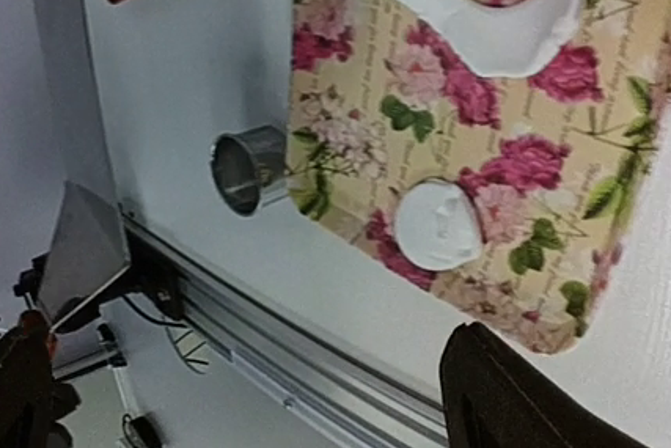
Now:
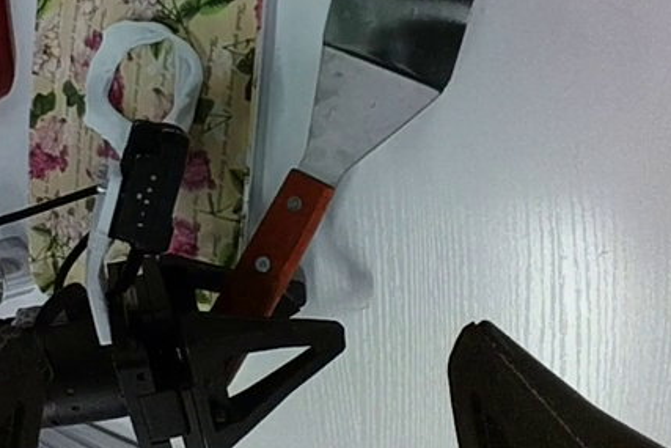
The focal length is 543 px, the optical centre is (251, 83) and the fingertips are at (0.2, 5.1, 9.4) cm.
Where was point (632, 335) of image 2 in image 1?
out of view
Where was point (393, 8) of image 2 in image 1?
out of view
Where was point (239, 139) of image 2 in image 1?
[648, 35]
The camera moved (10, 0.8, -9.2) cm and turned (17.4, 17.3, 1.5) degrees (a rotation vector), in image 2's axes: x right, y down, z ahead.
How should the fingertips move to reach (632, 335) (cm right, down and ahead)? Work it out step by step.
In image 1: out of view, so can't triangulate
Estimated depth ~ 18.2 cm
Right of the camera ~ 17.0 cm
Down from the camera ~ 11.2 cm
Offset = (right, down, depth) - fingertips = (17.0, 11.2, 18.2) - (0.2, 5.1, 9.4) = (16.8, 6.1, 8.8) cm
Would closing now pinch that exact spot? no
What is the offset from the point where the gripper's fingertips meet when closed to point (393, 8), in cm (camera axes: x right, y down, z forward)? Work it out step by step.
In image 1: out of view, so can't triangulate
Estimated depth ~ 24.5 cm
Right of the camera ~ 6.6 cm
Down from the camera ~ -3.5 cm
Offset = (right, down, depth) - fingertips = (6.6, -3.5, 24.5) - (0.2, 5.1, 9.4) = (6.4, -8.6, 15.1) cm
Would closing now pinch that exact spot? no
